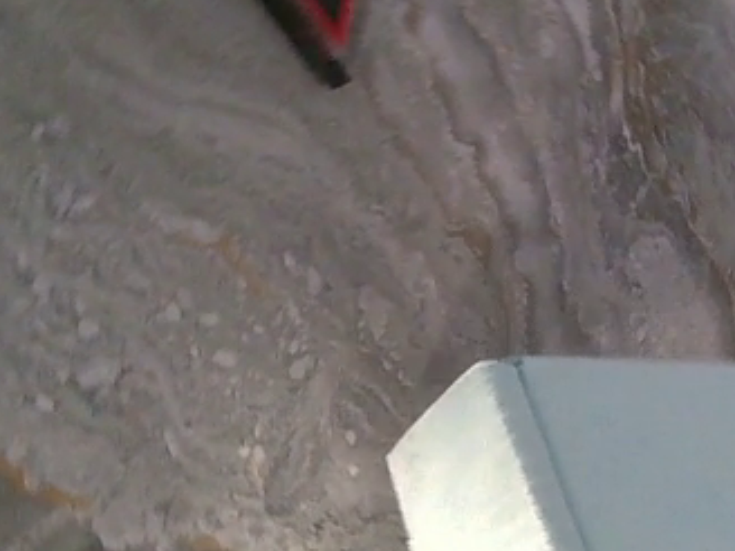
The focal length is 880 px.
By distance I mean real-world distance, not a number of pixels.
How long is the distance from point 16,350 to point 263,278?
0.04m

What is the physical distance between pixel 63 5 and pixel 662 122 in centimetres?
16.6

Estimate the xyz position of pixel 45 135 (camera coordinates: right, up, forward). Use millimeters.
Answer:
(-49, 21, 147)

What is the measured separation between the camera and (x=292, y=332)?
171 mm

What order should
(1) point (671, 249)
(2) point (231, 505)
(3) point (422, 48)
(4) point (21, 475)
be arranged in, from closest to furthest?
1. (4) point (21, 475)
2. (2) point (231, 505)
3. (3) point (422, 48)
4. (1) point (671, 249)

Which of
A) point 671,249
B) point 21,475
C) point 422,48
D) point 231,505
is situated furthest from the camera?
point 671,249

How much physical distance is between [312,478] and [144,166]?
65 millimetres

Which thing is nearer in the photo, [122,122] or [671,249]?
[122,122]

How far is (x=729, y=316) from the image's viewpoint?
0.875ft

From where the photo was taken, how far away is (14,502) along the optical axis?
139mm

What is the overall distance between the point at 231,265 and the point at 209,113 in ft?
0.09

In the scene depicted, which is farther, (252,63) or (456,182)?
(456,182)

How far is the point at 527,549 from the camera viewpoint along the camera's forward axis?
140 millimetres

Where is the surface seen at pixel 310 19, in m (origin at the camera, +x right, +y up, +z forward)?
(-0.010, 0.047, 0.170)

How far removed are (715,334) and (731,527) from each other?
0.12 metres

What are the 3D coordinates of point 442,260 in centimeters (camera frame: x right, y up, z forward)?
(1.7, 0.3, 19.5)

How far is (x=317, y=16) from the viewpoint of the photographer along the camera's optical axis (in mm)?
171

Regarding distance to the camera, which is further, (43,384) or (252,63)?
(252,63)

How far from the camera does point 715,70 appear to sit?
27.0 centimetres

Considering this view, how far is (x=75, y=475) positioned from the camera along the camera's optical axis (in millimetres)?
145

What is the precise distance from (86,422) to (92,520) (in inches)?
0.63

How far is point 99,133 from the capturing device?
0.500 feet

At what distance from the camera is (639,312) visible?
238 mm
